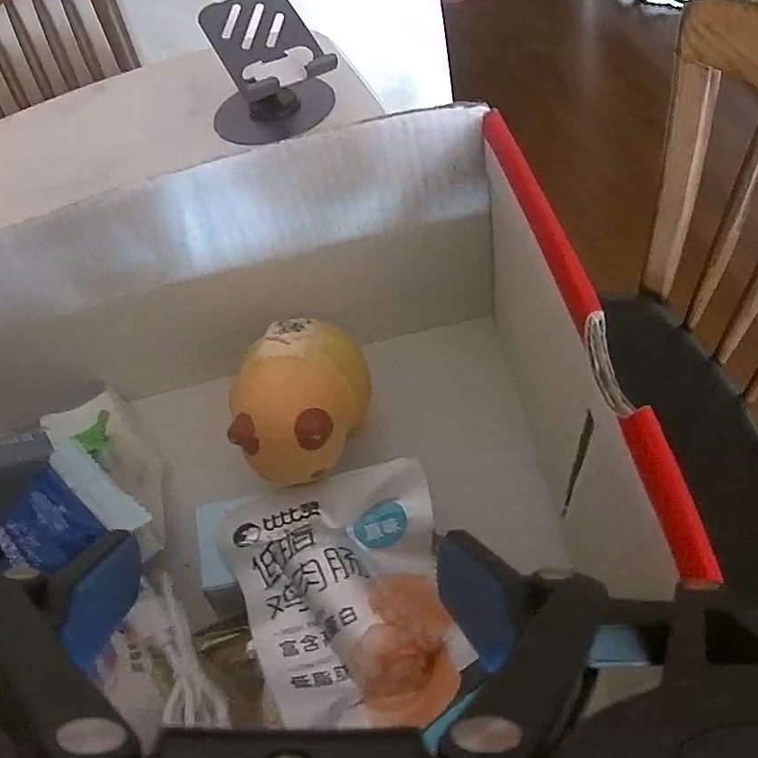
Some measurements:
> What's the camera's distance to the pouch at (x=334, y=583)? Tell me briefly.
About 18.7 cm.
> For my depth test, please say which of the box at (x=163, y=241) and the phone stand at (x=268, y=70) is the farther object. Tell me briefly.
The phone stand.
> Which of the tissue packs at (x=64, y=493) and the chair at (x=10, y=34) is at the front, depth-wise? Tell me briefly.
Pretty sure it's the tissue packs.
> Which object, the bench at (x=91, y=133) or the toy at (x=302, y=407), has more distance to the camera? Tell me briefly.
Farther: the bench
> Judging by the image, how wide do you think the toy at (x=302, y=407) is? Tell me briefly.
Somewhere near 4.4 cm.
